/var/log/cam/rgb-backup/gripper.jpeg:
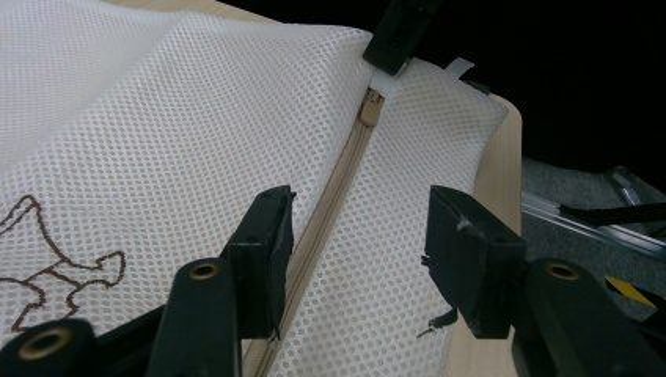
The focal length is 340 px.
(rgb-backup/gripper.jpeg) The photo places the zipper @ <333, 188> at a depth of 18.9 centimeters.
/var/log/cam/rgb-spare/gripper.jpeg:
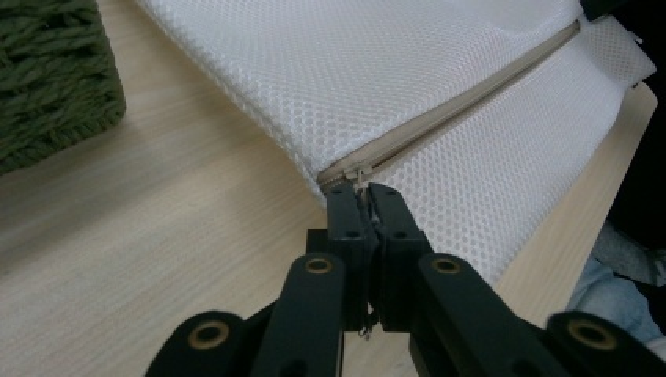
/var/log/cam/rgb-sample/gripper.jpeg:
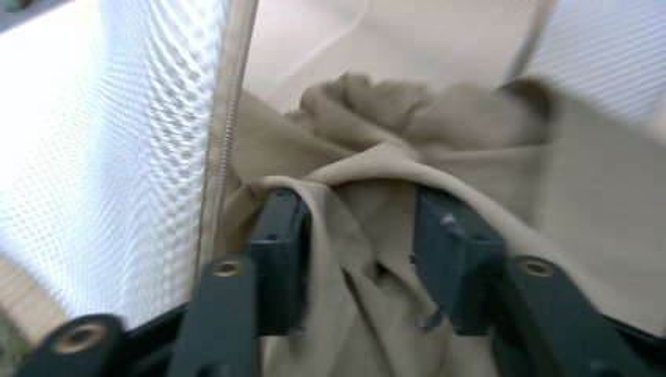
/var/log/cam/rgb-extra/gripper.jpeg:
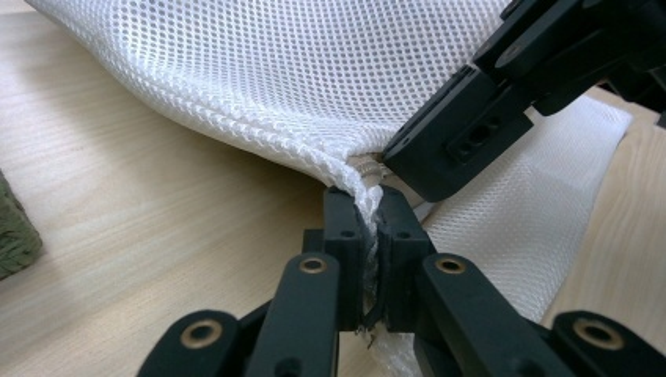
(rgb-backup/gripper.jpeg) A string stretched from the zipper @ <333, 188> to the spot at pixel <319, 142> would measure 2.7 centimeters.
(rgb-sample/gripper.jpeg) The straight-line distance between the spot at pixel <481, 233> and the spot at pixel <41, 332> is 23.6 centimeters.
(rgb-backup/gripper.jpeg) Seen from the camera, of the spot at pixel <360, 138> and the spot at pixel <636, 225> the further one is the spot at pixel <636, 225>.
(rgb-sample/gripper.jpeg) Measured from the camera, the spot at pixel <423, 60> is 28.4 centimeters away.
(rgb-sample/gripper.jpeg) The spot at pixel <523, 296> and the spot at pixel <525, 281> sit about 0.5 centimeters from each other.
